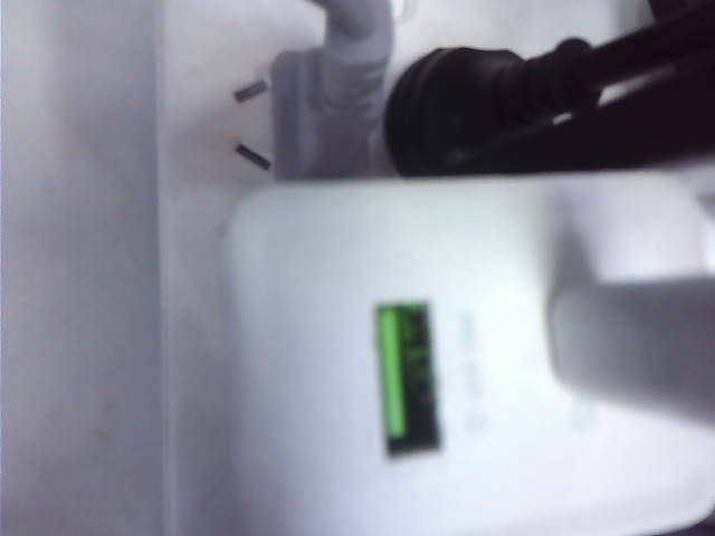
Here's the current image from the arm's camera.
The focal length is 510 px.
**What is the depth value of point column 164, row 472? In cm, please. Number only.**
10.1

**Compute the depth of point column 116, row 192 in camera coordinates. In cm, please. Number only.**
10.5

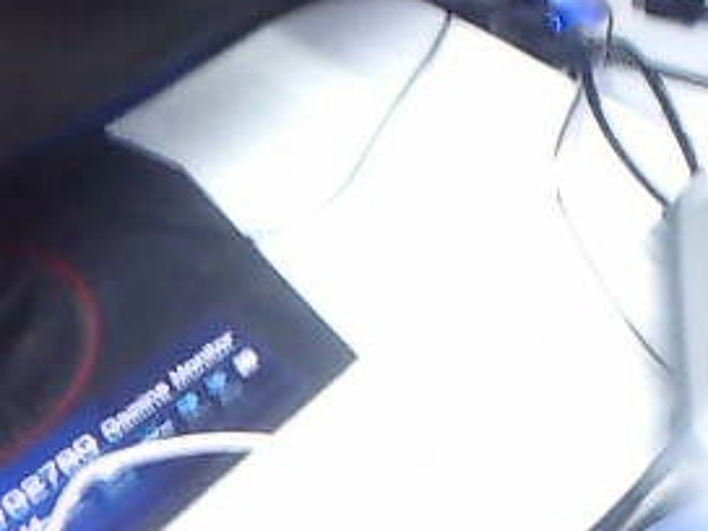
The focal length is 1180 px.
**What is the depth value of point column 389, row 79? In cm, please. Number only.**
64.2

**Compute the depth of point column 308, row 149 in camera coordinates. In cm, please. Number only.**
61.4

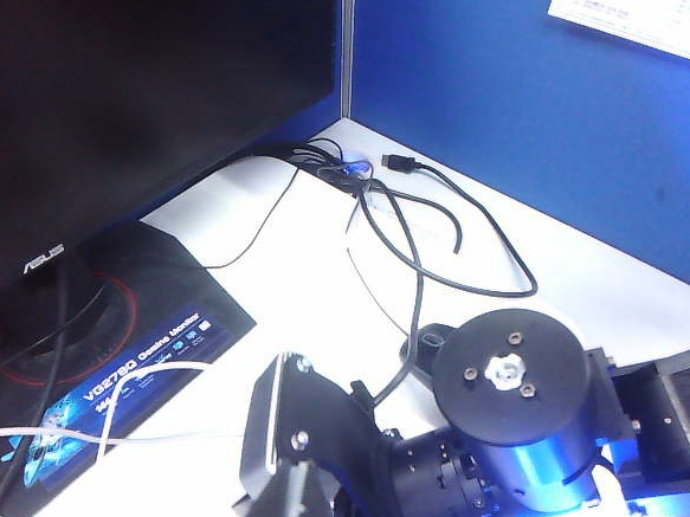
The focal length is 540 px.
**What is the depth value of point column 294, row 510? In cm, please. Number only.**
8.5

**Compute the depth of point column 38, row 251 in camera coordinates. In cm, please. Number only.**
37.0

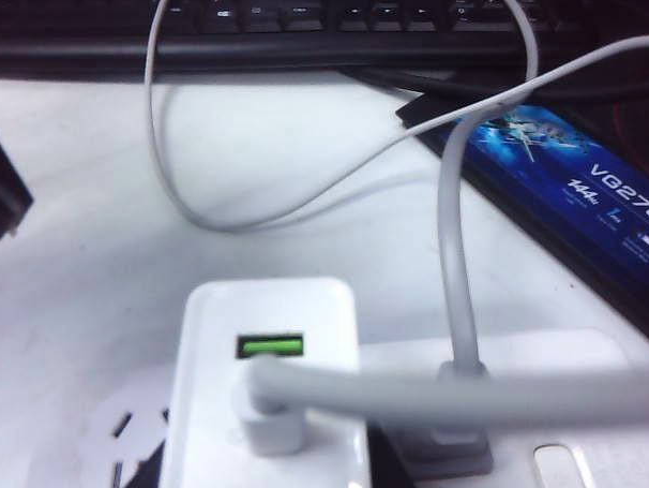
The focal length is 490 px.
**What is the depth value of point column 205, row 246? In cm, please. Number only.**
22.0

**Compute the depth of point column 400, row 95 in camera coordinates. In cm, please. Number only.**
27.9

